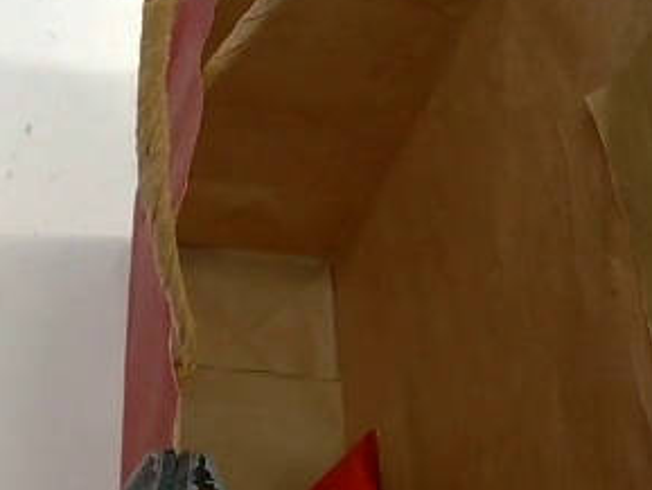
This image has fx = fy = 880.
Depth of the spot at pixel (64,366) from the viewer? roughly 42.1 cm
Distance from camera: which is greater, the spot at pixel (319,102) or the spot at pixel (540,235)? the spot at pixel (319,102)
Does the spot at pixel (492,172) or the spot at pixel (247,301) sit farther from the camera? the spot at pixel (247,301)
If I drew a straight line from the spot at pixel (411,455) to the spot at pixel (319,102), how long would it be? roughly 14.6 cm
Compute the norm of the vector from the spot at pixel (274,283) to the spot at pixel (540,235). roughly 21.0 cm
Estimate, in the real 3D scene, the distance from the spot at pixel (247,301) to the spot at pixel (64,366). roughly 9.8 cm
Looking at this photo, what's the depth of the spot at pixel (274,283)? roughly 46.2 cm
